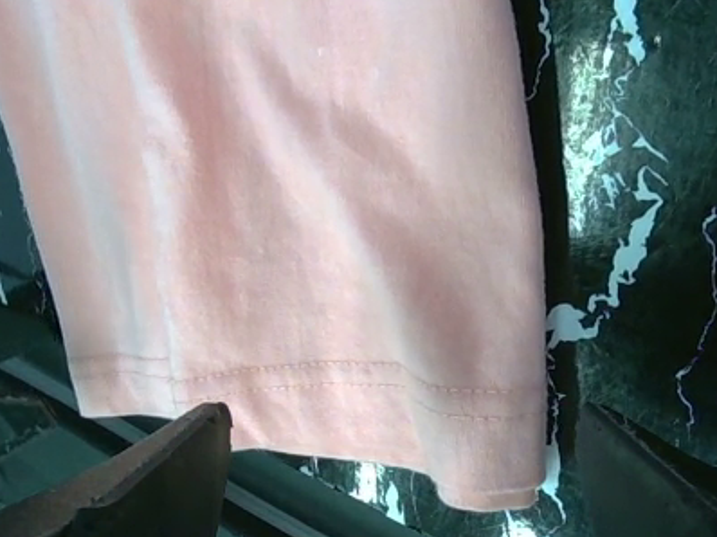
is the camera less than 100 millimetres away from the surface at x=276, y=197 no
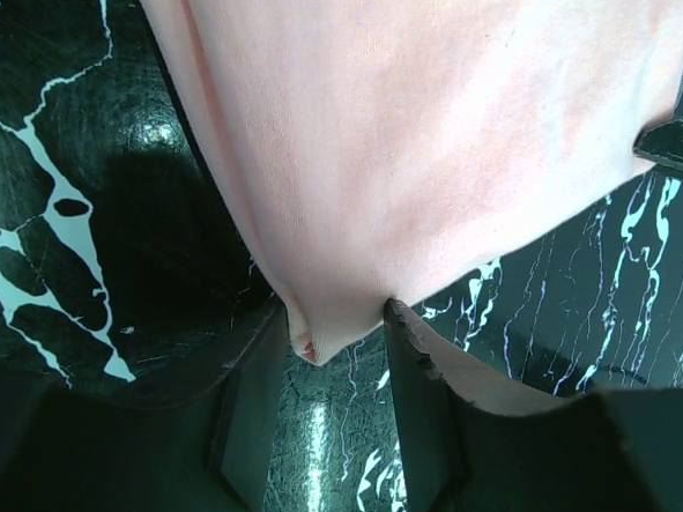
is the camera less than 57 millimetres away from the surface at x=275, y=221 no
